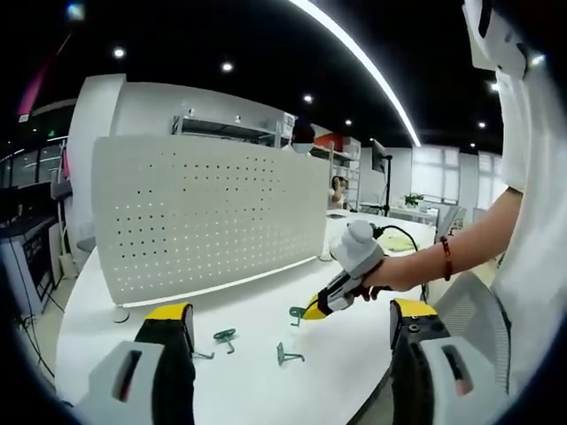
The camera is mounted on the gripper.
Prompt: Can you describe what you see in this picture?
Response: A person's arm reaches over a white table with a hand-held device, near a few small green hooks and a large white pegboard in a bright room with a black ceiling.

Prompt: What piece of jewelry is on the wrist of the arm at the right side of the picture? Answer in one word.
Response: Bracelet

Prompt: Say the depth of the point at (412, 144). Answer in cm.
Response: 469.1

Prompt: I'd like to know the distance between the point at (213, 248) and the pegboard at (208, 212). Answer in cm.
Response: 8.6

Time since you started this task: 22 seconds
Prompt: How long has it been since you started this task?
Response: It has been 22 seconds since I started this task.

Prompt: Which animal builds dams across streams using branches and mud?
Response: The beaver

Prompt: Please tell me whether the point at (267, 330) or the pegboard at (208, 212) is farther from the camera.
Response: pegboard at (208, 212)

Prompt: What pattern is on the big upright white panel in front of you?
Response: Rows of small holes

